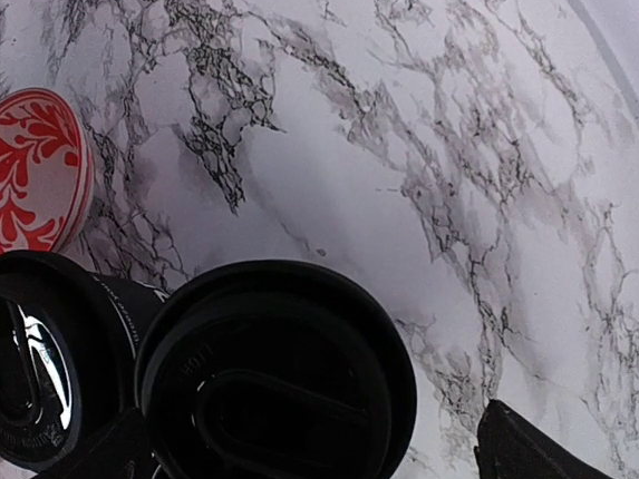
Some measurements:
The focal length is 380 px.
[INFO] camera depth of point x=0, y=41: 23.9 centimeters
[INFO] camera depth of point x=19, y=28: 24.0 centimeters
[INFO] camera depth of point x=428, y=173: 22.7 centimeters
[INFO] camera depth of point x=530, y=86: 23.4 centimeters
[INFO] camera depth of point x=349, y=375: 9.4 centimeters
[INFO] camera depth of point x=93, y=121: 23.0 centimeters
